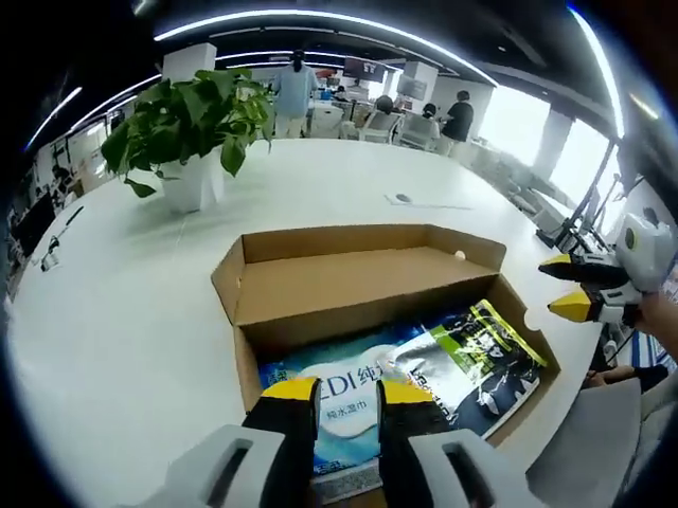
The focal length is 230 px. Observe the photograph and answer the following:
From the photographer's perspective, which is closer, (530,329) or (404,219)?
(530,329)

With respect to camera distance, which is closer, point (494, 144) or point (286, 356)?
point (286, 356)

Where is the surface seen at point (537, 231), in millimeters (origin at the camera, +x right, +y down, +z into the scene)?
(725, -175, 621)

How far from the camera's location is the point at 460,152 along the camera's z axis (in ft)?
10.035

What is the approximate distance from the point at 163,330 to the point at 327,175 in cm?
52.0

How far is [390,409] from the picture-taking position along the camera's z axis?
0.073m

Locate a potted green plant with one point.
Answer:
(190, 128)

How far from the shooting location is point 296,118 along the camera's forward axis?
6.712 feet

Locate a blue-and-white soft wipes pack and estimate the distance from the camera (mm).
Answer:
[339, 376], 181 mm

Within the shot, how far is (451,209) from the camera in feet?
1.791

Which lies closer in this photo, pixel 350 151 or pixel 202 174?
pixel 202 174

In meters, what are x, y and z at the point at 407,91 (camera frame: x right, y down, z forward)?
(0.875, -2.808, 2.435)

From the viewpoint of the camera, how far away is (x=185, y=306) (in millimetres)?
233

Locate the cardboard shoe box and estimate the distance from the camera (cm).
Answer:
(360, 239), 32.2 cm

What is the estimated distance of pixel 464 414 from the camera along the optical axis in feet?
0.459

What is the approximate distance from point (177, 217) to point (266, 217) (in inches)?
8.20

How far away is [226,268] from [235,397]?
0.423 feet

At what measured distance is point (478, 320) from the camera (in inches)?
8.67

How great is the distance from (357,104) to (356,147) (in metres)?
2.460

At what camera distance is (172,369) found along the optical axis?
175 mm
